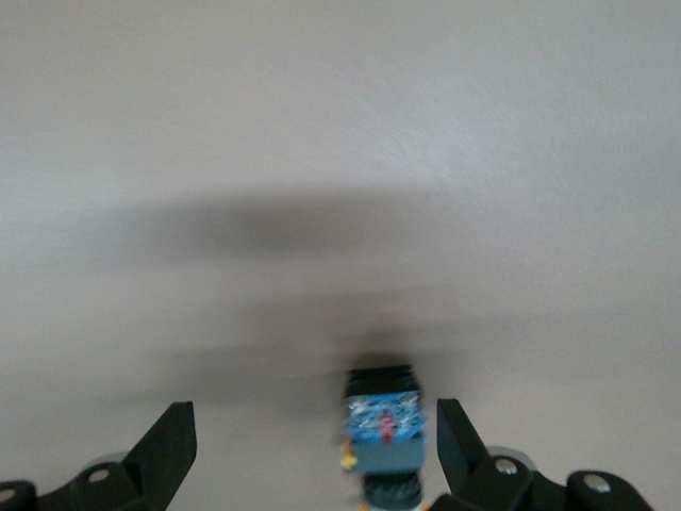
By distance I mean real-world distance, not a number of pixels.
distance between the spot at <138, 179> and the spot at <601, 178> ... 22 centimetres
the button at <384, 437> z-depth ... 18 centimetres
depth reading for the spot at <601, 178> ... 19 centimetres
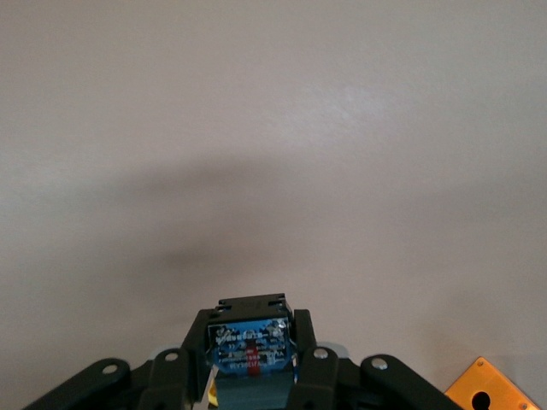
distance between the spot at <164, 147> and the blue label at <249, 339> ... 25 centimetres
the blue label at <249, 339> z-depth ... 14 centimetres
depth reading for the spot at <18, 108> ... 33 centimetres
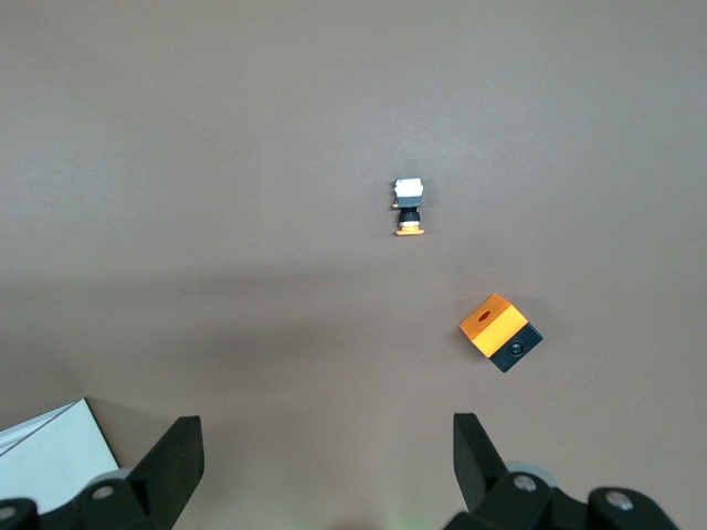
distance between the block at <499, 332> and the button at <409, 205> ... 21 centimetres
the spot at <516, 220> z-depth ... 61 centimetres
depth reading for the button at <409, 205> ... 59 centimetres
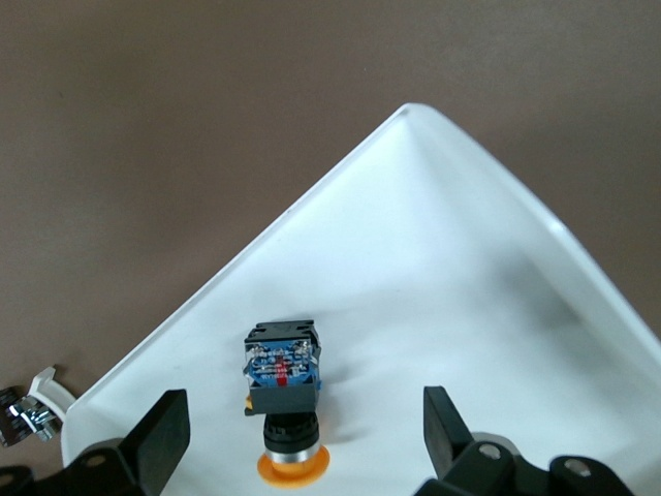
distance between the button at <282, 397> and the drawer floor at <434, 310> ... 10 centimetres
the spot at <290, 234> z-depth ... 22 centimetres
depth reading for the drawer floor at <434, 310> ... 23 centimetres
